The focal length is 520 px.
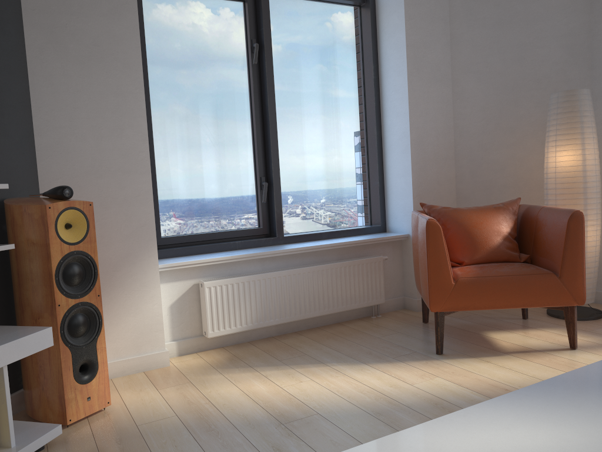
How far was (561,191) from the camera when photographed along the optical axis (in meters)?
3.52

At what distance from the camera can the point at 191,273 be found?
131 inches

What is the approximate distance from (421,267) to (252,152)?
1518mm

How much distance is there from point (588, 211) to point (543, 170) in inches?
24.5

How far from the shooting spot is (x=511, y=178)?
4063mm

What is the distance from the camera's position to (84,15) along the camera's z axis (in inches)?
111

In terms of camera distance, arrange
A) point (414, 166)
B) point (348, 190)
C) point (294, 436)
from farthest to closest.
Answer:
point (348, 190) → point (414, 166) → point (294, 436)

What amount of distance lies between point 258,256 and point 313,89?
4.76ft

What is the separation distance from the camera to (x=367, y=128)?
14.1 ft

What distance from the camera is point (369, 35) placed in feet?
13.7

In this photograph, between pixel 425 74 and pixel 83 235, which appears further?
pixel 425 74

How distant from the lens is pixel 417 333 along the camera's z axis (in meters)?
3.46

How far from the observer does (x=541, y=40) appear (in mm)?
3921

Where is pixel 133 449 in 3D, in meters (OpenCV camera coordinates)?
(-0.68, 0.90, 2.11)

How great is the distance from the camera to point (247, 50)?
3782mm

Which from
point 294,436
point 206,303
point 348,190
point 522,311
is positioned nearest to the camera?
point 294,436

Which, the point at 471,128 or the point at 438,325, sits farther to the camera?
the point at 471,128

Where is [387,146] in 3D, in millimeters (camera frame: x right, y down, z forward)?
(693, -636, 4193)

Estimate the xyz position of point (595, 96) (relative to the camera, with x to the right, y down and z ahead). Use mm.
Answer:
(2169, -954, 3835)

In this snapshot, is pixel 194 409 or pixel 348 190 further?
pixel 348 190

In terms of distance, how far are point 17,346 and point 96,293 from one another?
49cm

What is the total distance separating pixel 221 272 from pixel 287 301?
0.49 m

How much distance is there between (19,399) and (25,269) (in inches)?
28.3
